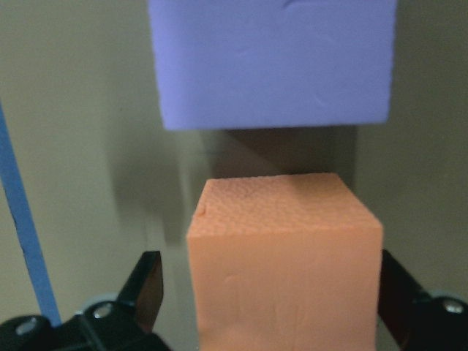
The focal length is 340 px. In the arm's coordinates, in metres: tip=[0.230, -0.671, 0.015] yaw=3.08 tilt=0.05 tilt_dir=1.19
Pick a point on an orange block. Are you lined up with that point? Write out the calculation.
Orange block: pixel (284, 249)
Where the gripper would land: (264, 257)
Offset right in the picture ≈ 0.004 m
Offset up in the picture ≈ 0.028 m
Picture right, in the arm's axes = (cos(yaw), sin(yaw)) = (cos(3.08), sin(3.08)) = (-0.998, 0.062)
Picture up, in the arm's axes = (-sin(yaw), cos(yaw)) = (-0.062, -0.998)
Move = offset right × picture right + offset up × picture up = 0.004 × (-0.998, 0.062) + 0.028 × (-0.062, -0.998) = (-0.006, -0.028) m
Goal = tip + move = (0.230, -0.671) + (-0.006, -0.028) = (0.224, -0.699) m
Distance to move = √((-0.006)² + (-0.028)²) = 0.029 m
Lined up (within 0.02 m)? 0.029 ≥ 0.02, so no
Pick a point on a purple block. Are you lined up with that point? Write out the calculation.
Purple block: pixel (274, 63)
Where the gripper would land: (264, 257)
Offset right in the picture ≈ 0.001 m
Offset up in the picture ≈ 0.083 m
Picture right, in the arm's axes = (cos(yaw), sin(yaw)) = (cos(3.08), sin(3.08)) = (-0.998, 0.062)
Picture up, in the arm's axes = (-sin(yaw), cos(yaw)) = (-0.062, -0.998)
Move = offset right × picture right + offset up × picture up = 0.001 × (-0.998, 0.062) + 0.083 × (-0.062, -0.998) = (-0.006, -0.083) m
Goal = tip + move = (0.230, -0.671) + (-0.006, -0.083) = (0.224, -0.754) m
Distance to move = √((-0.006)² + (-0.083)²) = 0.083 m
Lined up (within 0.02 m)? 0.083 ≥ 0.02, so no
